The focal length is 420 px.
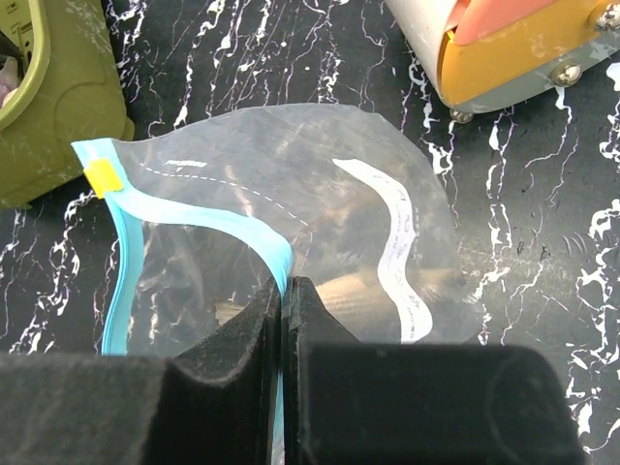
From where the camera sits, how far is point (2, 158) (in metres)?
0.432

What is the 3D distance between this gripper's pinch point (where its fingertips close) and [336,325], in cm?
5.2

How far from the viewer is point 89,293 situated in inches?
20.26

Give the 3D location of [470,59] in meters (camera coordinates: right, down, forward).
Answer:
(0.110, -0.119, 0.289)

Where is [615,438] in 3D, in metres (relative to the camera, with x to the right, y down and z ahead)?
(0.257, 0.173, 0.349)

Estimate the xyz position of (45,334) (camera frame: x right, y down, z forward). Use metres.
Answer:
(-0.333, 0.128, 0.520)

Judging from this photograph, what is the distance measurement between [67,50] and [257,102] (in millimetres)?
204

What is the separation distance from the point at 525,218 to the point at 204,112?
1.259 feet

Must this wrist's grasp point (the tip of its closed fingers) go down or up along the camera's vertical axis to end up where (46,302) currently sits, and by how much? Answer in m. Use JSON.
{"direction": "down", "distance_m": 0.071}

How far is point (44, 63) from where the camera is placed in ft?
1.263

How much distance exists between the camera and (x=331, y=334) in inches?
3.70

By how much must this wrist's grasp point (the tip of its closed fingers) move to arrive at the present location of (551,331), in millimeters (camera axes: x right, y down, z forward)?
(228, 71, 228)

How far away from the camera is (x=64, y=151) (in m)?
0.467

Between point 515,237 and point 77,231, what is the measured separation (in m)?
0.515

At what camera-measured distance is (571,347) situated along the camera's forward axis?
37.1cm

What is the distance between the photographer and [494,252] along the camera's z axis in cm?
40.4

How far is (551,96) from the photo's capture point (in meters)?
0.419

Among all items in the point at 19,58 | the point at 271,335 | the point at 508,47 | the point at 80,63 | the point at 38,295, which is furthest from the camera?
the point at 19,58

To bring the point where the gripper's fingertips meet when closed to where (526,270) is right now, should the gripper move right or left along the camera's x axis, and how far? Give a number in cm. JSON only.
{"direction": "right", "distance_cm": 21.2}

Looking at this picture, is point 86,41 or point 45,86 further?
point 86,41

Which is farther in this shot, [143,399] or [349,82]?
[349,82]

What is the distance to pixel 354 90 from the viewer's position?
477 mm

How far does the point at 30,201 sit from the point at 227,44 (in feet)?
1.078

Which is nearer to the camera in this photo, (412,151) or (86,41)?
(412,151)

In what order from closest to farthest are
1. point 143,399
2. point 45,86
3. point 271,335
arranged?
point 143,399
point 271,335
point 45,86

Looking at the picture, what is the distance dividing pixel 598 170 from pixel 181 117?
464mm

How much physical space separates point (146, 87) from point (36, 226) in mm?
238
